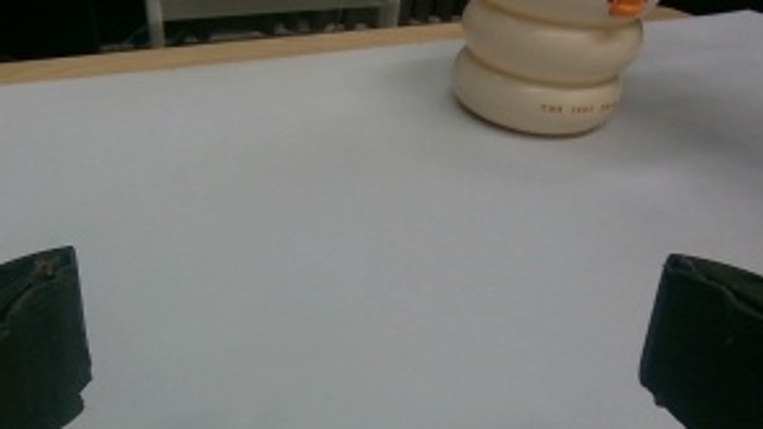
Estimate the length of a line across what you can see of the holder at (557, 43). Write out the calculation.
Real span ≈ 9.7 cm
Edge pixels: (463, 13), (638, 45)
Apparent span = √((638 − 463)² + (45 − 13)²) = 178 px
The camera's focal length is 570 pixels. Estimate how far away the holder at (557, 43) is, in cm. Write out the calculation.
Depth = focal length × real span / apparent span = 570 × 9.7 / 178 = 31.1 cm
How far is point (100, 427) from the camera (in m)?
0.174
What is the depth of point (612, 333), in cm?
21.5
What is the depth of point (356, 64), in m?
0.417
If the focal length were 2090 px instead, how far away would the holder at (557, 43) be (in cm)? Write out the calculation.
Depth = focal length × real span / apparent span = 2090 × 9.7 / 178 = 113.9 cm
